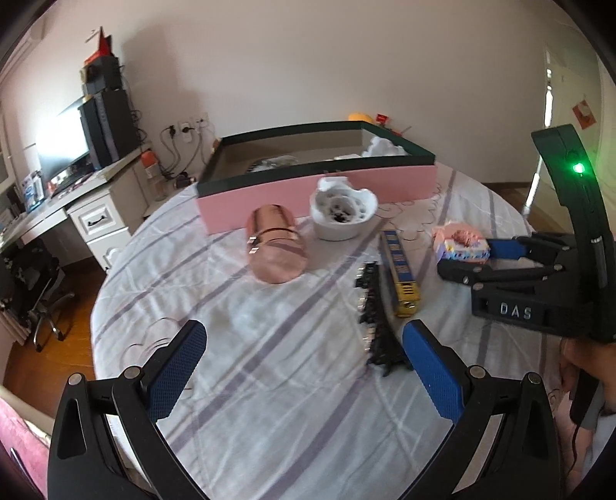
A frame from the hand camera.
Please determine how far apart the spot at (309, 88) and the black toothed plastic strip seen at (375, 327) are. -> 133.9 cm
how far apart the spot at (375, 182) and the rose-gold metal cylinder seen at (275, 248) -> 14.5 cm
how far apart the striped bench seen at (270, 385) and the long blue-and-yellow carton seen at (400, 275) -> 11.1 cm
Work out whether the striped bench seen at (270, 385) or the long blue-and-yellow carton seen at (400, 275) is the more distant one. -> The long blue-and-yellow carton
